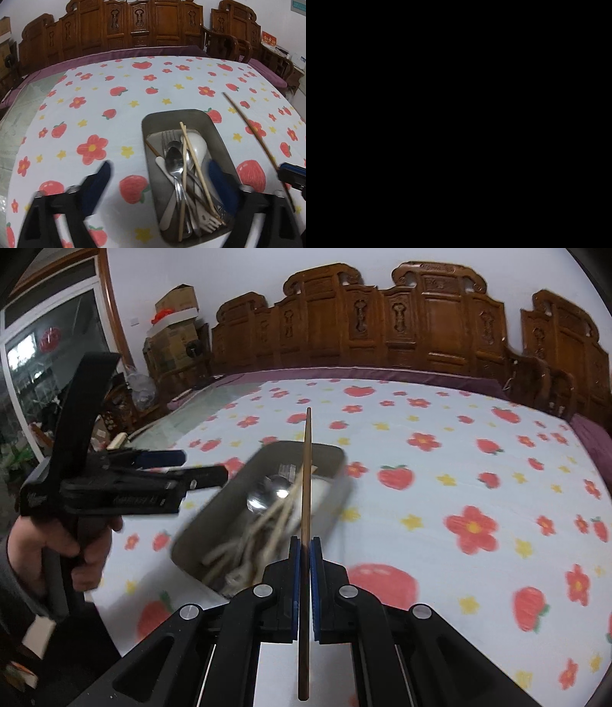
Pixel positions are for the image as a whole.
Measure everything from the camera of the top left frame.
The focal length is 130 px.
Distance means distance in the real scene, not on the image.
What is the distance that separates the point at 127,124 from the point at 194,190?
0.622 ft

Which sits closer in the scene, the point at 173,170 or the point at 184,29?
the point at 173,170

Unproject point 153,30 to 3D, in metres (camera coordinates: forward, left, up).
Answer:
(0.990, 0.011, 0.837)

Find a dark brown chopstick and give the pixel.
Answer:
[249,124]

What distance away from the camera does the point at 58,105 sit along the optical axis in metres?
0.348

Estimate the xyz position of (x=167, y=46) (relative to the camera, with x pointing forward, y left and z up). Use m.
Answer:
(1.044, -0.118, 0.684)

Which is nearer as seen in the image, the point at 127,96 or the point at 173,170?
the point at 173,170

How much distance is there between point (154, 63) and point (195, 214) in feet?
1.721

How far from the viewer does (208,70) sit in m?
0.484

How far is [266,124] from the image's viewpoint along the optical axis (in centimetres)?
28.0

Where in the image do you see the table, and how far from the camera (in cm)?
(116,81), 41.6 cm

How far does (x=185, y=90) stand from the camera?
37.7cm

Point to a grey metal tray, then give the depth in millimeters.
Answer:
(153, 116), 234 millimeters

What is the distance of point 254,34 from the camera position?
94.9 centimetres

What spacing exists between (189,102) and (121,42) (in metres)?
1.033

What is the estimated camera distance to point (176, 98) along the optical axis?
34.9cm

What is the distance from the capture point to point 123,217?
16.3 cm

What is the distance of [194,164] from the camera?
0.667 feet

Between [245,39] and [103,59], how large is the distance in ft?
4.804

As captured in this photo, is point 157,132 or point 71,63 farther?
point 71,63
